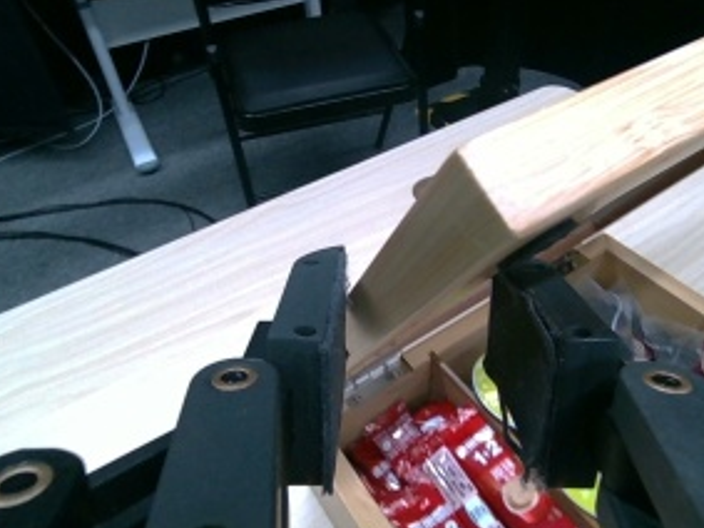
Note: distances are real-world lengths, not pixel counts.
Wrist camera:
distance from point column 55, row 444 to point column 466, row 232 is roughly 35.8 centimetres
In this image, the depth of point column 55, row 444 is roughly 34.4 centimetres.
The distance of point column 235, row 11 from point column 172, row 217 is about 86.6 centimetres.
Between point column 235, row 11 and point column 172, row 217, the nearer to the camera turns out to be point column 172, row 217.
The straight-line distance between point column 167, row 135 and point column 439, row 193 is 195.7 centimetres.
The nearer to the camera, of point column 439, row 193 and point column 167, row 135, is point column 439, row 193.
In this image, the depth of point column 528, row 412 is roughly 8.5 centimetres.
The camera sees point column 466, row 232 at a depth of 7.4 centimetres.
